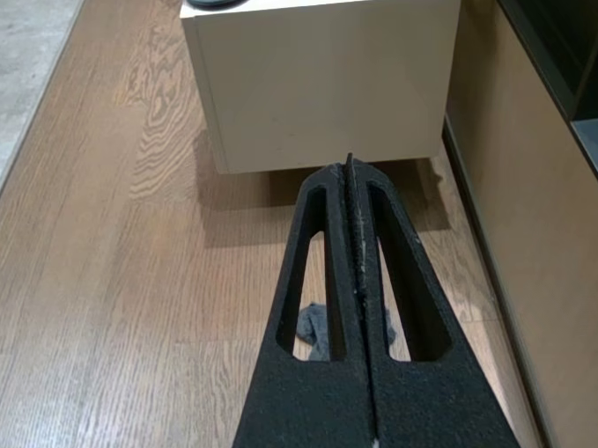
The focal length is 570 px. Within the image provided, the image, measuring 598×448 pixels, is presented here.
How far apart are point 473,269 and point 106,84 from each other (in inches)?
37.32

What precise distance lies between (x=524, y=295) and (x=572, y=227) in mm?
180

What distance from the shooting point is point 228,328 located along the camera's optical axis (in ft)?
2.905

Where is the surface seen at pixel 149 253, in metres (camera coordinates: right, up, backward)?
(-0.268, -0.048, -0.997)

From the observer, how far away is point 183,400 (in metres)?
0.816

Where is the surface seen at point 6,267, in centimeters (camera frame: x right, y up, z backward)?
(-52.0, -7.4, -99.5)

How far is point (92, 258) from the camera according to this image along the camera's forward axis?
997 millimetres

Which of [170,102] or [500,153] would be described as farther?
[170,102]

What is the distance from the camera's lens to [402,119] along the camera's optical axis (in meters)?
0.892

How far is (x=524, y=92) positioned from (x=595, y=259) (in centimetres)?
24.7

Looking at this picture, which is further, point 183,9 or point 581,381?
point 183,9

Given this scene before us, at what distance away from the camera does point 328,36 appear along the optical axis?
77.3 cm

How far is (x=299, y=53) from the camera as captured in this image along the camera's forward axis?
790 millimetres

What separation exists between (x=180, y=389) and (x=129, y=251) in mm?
290

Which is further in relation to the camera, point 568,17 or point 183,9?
point 183,9

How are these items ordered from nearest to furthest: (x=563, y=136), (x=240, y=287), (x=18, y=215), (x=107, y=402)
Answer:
(x=563, y=136)
(x=107, y=402)
(x=240, y=287)
(x=18, y=215)

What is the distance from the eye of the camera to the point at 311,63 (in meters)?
0.804

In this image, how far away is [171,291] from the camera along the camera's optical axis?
3.086 ft

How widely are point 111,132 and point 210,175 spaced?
276mm

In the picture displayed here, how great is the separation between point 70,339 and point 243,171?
38.5 cm

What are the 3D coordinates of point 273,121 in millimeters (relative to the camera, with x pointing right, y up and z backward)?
(-44, 163, -878)

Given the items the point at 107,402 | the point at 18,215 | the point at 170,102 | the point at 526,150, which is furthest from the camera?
the point at 170,102

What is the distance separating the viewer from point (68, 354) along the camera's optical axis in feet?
2.875
